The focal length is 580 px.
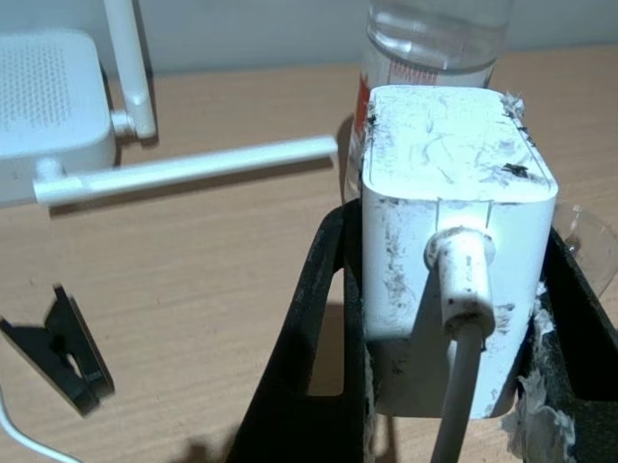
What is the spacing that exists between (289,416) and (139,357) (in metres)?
0.212

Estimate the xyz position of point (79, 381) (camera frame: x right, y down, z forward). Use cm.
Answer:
(-9.3, 6.1, 24.8)

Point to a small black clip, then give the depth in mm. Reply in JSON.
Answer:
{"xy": [62, 350], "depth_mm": 263}

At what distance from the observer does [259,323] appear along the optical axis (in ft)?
0.949

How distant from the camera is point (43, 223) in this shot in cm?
32.7

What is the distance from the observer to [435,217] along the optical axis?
86mm

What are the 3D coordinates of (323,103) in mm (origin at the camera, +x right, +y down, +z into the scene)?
(11, -91, 413)

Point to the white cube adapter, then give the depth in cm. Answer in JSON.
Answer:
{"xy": [456, 161], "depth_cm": 9.2}

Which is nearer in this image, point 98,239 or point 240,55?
point 98,239

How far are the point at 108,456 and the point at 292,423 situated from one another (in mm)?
196

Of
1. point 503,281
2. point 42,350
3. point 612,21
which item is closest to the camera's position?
point 503,281

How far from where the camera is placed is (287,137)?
385 mm

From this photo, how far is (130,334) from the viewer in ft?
0.928

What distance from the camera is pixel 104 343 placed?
28.0cm

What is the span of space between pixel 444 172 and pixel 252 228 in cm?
24.7

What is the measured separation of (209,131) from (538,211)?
0.322 metres

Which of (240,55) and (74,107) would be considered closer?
(74,107)

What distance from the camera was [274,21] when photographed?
483mm

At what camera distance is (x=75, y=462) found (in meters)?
0.242
